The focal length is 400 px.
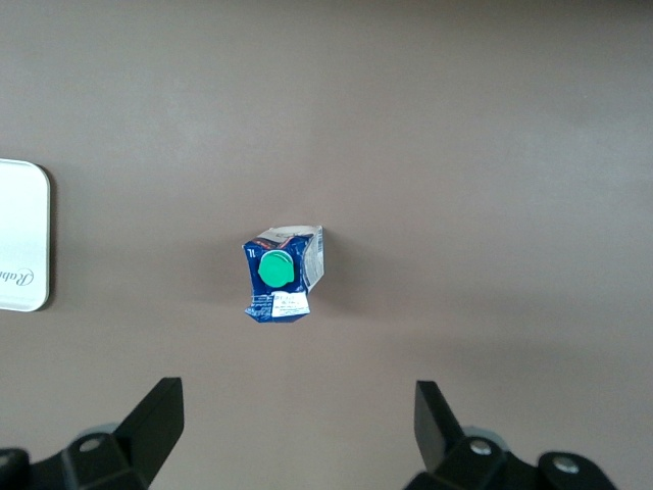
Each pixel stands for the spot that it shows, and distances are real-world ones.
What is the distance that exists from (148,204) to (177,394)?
47.8cm

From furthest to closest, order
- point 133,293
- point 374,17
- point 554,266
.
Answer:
1. point 133,293
2. point 554,266
3. point 374,17

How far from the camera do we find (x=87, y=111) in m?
0.55

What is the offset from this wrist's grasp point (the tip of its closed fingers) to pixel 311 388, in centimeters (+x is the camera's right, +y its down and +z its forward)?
(-1.5, 15.2, 42.6)

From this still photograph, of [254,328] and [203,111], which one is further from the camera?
[254,328]

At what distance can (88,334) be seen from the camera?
1.951ft

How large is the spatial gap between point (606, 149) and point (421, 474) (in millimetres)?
583

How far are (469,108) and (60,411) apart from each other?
2.491 feet

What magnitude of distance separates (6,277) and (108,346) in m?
0.18

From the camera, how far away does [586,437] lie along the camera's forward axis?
580 mm

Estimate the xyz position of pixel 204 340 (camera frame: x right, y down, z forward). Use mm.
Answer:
(-186, 140, 587)

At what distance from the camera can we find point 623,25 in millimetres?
499

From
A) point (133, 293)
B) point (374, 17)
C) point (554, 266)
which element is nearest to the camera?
point (374, 17)

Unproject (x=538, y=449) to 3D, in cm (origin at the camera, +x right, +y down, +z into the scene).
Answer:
(31.3, 30.5, 58.6)

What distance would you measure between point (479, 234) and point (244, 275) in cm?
33.6

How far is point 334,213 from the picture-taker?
0.55 m

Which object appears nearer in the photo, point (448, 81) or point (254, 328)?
point (448, 81)

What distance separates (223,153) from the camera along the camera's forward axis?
546 mm

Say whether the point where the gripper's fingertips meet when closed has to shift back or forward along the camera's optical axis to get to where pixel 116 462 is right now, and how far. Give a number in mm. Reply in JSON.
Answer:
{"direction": "back", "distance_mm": 62}

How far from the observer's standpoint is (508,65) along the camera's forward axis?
51.2 cm

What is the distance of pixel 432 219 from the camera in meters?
0.55

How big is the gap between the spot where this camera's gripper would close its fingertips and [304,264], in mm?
235

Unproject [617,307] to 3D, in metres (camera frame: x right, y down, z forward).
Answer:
(0.407, 0.086, 0.551)

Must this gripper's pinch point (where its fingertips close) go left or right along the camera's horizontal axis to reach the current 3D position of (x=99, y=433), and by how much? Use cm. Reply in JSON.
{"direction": "left", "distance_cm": 5.8}

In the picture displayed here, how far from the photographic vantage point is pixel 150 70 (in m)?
0.54

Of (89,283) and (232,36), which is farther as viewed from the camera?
(89,283)

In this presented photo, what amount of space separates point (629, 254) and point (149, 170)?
0.68m
